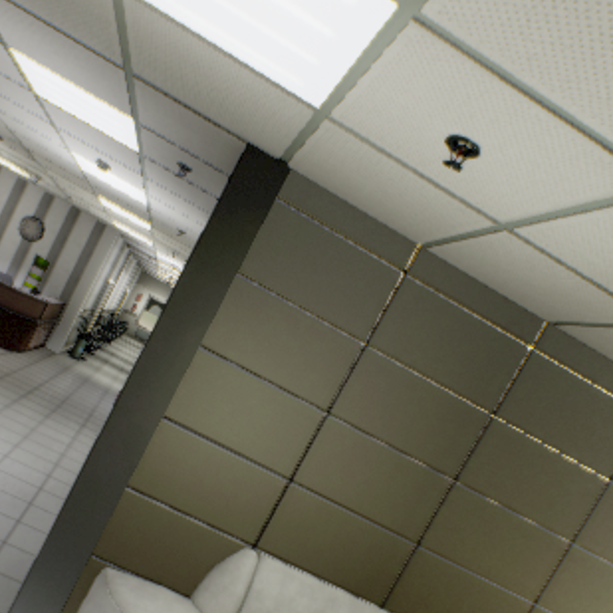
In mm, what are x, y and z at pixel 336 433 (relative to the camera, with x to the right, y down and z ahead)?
(182, 840, 4070)

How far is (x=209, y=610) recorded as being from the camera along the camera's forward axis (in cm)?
367

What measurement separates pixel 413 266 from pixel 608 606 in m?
2.83

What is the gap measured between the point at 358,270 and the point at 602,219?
1.66 meters

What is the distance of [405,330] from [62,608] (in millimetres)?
2825

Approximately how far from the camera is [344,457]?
161 inches

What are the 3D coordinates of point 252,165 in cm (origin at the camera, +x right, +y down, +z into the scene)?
(-34, -79, 393)

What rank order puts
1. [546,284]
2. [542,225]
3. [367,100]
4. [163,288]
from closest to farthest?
[367,100] → [542,225] → [546,284] → [163,288]

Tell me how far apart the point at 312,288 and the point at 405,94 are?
1.70m

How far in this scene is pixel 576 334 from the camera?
429 cm

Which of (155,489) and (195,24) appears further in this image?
(155,489)

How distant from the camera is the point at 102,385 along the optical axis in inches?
542

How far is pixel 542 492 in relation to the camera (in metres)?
4.39

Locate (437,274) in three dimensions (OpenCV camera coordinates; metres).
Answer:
(0.80, -0.16, 4.22)

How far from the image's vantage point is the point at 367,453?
4117mm

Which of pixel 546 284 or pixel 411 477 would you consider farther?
pixel 411 477

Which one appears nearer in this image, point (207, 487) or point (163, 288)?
point (207, 487)

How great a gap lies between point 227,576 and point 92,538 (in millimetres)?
887

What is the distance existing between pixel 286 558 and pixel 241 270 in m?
1.89

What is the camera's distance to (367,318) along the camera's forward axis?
412cm

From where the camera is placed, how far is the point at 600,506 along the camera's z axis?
4488 mm

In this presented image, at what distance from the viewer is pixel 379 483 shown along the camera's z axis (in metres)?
4.14

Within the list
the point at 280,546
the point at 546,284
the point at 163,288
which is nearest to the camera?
the point at 546,284
